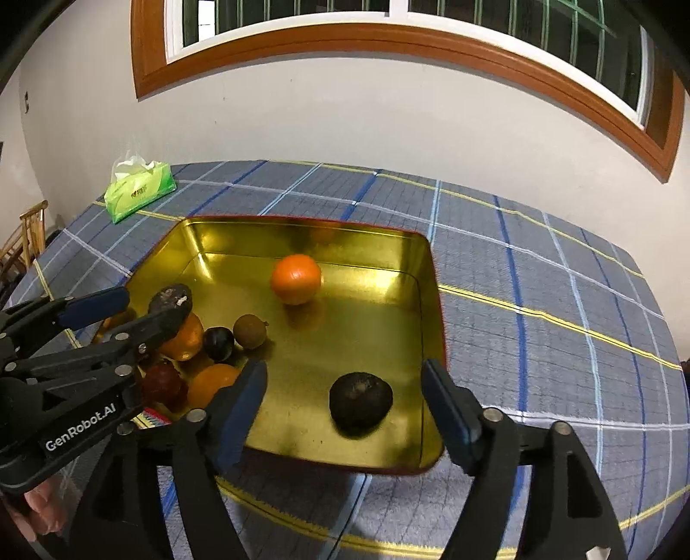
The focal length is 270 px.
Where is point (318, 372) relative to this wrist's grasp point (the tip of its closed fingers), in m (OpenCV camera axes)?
(-0.019, 0.020, 0.050)

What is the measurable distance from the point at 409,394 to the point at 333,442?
61 millimetres

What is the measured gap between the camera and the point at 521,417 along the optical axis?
151 mm

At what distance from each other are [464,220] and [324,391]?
11.21 inches

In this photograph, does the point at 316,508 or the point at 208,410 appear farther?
the point at 316,508

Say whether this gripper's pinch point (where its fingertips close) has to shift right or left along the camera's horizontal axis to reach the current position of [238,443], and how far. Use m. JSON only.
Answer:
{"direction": "left", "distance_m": 0.036}

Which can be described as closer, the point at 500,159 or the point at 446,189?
the point at 446,189

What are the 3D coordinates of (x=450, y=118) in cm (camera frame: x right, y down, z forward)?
(20.9, -34.3, 41.2)

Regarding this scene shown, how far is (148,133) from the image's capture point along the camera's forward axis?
22.49 inches

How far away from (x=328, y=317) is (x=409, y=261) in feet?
0.286

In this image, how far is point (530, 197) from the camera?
463 millimetres

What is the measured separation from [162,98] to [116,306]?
0.771 m

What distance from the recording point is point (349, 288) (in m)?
0.232

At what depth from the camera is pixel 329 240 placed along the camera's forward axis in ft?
0.755

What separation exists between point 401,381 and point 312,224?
0.144m

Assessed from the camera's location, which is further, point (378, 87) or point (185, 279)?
point (378, 87)

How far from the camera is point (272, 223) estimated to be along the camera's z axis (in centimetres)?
22.4

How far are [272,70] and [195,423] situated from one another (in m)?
0.643

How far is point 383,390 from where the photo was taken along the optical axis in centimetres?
14.3

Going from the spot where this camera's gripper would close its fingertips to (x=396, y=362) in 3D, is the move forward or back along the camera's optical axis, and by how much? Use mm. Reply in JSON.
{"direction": "forward", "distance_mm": 56}

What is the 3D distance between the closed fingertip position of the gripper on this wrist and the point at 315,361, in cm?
6.2

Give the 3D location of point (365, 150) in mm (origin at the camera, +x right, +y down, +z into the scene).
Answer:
(45, -305, 512)

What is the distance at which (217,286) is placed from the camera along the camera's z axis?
230 millimetres

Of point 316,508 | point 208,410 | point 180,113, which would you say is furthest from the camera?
point 180,113

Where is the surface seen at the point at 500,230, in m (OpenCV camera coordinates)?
(0.215, -0.086, 0.315)

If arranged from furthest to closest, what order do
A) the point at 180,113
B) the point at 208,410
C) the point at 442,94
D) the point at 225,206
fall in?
the point at 180,113 > the point at 442,94 > the point at 225,206 > the point at 208,410

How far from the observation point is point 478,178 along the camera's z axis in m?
0.480
